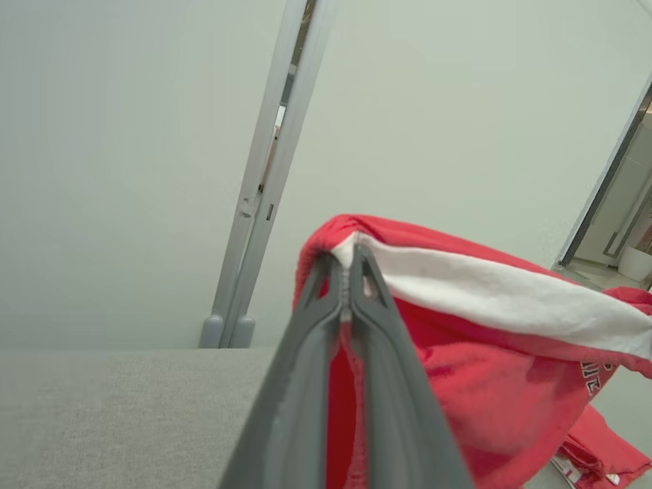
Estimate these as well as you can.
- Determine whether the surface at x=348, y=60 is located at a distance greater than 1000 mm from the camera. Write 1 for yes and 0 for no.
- 0
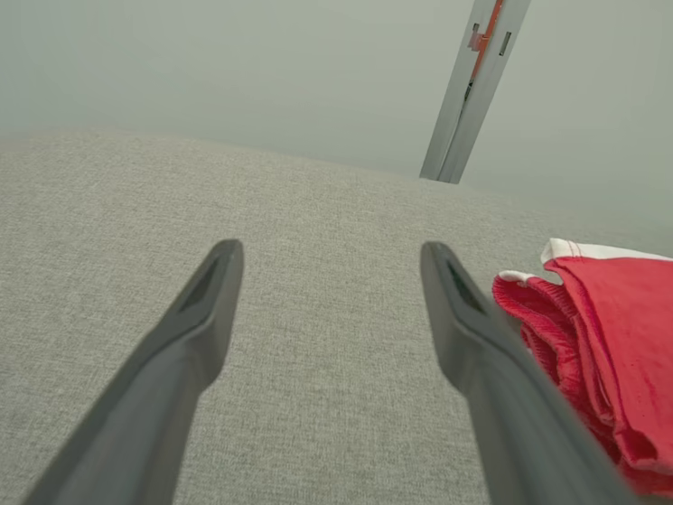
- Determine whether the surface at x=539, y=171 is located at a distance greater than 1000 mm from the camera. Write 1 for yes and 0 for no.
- 0
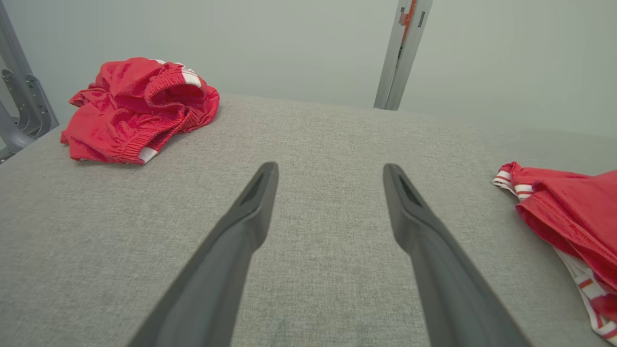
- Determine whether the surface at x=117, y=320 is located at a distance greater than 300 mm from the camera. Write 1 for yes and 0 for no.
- 0
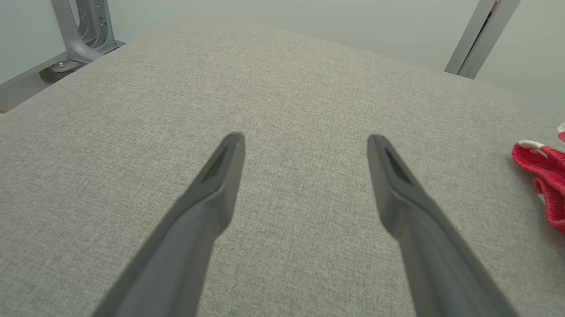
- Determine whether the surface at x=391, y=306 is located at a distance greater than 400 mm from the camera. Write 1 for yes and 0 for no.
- 0
